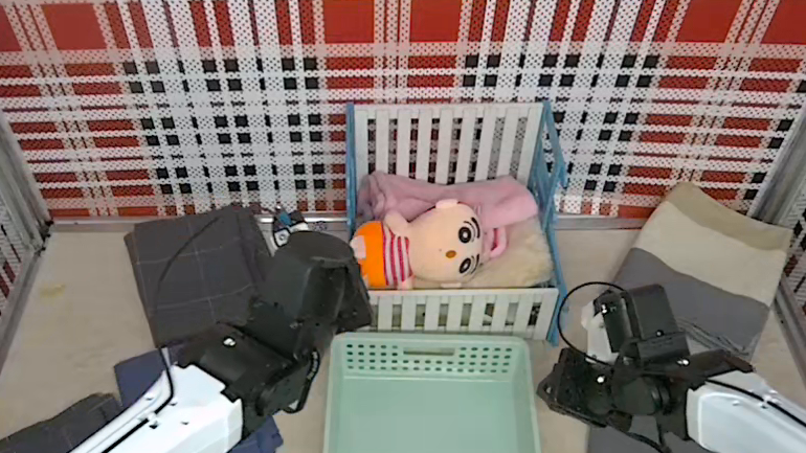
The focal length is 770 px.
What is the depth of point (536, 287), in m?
1.055
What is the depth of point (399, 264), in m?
1.011
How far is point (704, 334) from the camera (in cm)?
107.4
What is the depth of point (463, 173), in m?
1.201
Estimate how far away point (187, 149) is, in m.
1.194
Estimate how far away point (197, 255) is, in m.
1.180
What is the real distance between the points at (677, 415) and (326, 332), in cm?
30.9
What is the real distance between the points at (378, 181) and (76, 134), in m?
0.464
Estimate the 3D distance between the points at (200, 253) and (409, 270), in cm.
35.3
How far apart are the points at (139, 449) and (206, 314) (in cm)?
60.8
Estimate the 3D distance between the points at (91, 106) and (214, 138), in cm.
18.0
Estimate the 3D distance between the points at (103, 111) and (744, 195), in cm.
101.1
